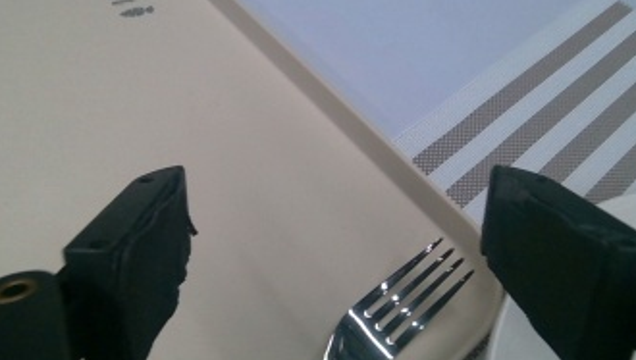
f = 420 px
which nearer the surface at column 199, row 114 or the surface at column 484, row 347 = surface at column 484, row 347
further back: the surface at column 220, row 310 or the surface at column 135, row 8 = surface at column 135, row 8
distance the surface at column 211, row 10 to the surface at column 484, row 347 (cm) = 23.0
3D distance between the surface at column 135, row 8 and the surface at column 199, row 114 (cm) = 9.6
d(the surface at column 220, row 310, the surface at column 184, row 124) (cm) = 9.6
farthest of the surface at column 211, row 10 and the surface at column 184, row 124 = surface at column 211, row 10
camera range to the surface at column 265, row 31 (cm) = 23.0
